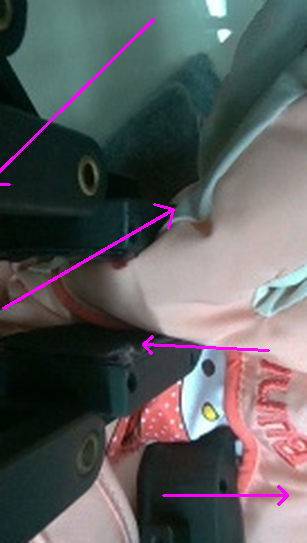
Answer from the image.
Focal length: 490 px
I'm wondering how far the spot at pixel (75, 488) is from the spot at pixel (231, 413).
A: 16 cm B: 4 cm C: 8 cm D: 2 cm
B: 4 cm
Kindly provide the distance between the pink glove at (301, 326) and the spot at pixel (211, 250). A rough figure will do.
2 cm.
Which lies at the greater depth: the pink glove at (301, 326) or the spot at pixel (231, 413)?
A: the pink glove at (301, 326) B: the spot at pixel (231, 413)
B: the spot at pixel (231, 413)
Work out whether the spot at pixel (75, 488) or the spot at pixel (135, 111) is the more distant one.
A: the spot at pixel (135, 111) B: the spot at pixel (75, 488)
A: the spot at pixel (135, 111)
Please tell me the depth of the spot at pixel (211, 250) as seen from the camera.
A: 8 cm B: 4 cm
A: 8 cm
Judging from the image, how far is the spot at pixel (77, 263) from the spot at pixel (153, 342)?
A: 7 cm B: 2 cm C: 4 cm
B: 2 cm
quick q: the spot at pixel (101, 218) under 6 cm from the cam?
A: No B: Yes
A: No
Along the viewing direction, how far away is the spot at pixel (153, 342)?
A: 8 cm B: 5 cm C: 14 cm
A: 8 cm
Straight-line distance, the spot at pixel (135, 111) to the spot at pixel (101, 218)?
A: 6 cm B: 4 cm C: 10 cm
C: 10 cm
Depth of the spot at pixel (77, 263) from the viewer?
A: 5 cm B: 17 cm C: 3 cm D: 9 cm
D: 9 cm
